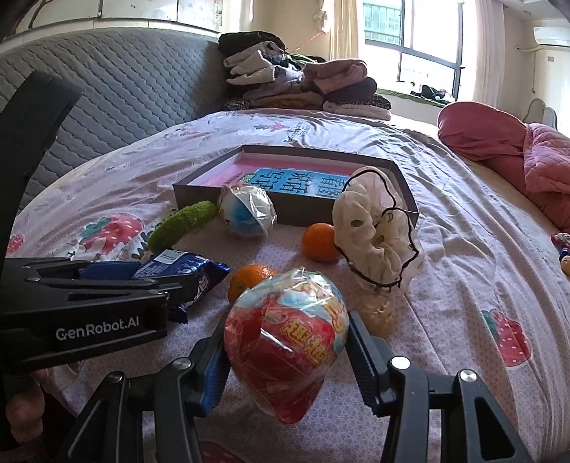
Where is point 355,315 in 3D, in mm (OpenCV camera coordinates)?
(33, 39, 104)

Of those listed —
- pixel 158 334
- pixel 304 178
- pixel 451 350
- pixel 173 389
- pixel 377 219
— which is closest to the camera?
pixel 173 389

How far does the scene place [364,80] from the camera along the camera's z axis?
1091mm

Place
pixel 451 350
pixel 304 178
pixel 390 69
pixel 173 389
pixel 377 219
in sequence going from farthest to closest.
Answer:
1. pixel 390 69
2. pixel 304 178
3. pixel 377 219
4. pixel 451 350
5. pixel 173 389

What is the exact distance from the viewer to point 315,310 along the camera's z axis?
0.296ft

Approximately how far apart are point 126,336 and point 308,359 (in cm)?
6.8

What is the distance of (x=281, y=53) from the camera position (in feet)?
4.250

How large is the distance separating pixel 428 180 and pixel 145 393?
0.512 m

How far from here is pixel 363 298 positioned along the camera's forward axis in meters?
0.153

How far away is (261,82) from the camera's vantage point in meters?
1.216

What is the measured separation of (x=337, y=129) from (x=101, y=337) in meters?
0.793

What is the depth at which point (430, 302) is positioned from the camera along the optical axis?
0.168 metres

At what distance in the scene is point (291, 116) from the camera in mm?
887

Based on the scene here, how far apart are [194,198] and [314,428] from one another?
0.276 m

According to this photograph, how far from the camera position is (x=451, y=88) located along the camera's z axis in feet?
7.961

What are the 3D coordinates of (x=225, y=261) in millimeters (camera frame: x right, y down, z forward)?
(-54, 26, 213)

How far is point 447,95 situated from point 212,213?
11.699 ft

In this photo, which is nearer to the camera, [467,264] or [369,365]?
[369,365]

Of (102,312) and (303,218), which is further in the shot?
(303,218)

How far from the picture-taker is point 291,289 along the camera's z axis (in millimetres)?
98

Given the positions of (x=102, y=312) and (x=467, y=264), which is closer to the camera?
(x=102, y=312)

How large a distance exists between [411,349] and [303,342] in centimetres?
10.8

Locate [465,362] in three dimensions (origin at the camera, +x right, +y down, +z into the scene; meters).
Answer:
(0.133, 0.092, 0.119)
